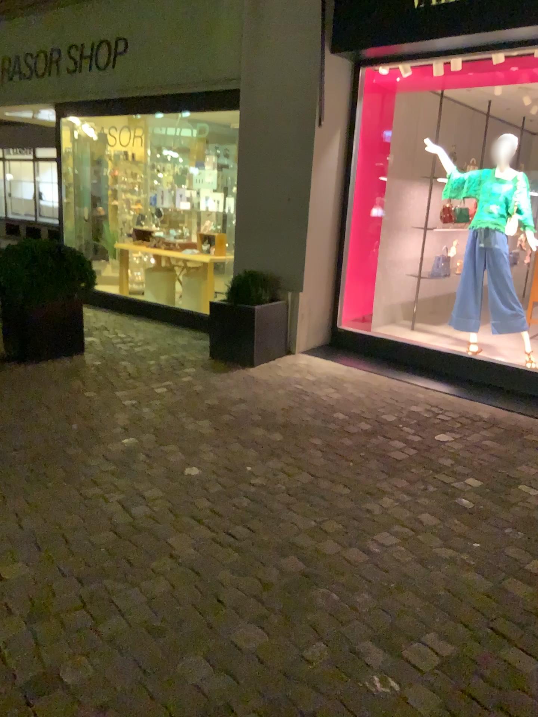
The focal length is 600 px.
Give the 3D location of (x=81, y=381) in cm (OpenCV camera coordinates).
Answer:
(-139, 23, 445)

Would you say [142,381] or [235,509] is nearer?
[235,509]

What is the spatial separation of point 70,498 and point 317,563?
1.20 m

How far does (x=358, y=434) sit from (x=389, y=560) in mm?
1339

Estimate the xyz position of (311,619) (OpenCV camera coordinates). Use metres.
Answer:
(0.15, 0.92, 2.05)

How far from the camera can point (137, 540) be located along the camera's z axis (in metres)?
2.48

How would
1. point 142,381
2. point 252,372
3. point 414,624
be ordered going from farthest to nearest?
point 252,372
point 142,381
point 414,624

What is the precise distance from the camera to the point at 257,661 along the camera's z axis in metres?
1.85

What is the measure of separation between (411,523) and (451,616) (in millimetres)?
608

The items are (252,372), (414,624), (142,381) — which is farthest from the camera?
(252,372)

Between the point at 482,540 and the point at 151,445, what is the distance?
1.81 metres

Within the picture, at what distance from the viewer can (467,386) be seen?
4.77 metres

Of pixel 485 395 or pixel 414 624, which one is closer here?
pixel 414 624

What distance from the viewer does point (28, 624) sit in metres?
1.98

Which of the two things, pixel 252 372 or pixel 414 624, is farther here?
pixel 252 372

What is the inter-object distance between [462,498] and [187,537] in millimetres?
1349

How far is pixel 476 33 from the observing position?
4.13 meters

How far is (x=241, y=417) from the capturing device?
12.7ft

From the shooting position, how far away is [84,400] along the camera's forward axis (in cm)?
405

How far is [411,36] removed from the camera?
4.37 meters

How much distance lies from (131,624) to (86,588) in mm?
269

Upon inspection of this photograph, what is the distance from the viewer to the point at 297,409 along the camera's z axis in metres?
4.09

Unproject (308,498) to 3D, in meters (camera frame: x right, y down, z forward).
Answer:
(0.19, 0.71, 2.88)
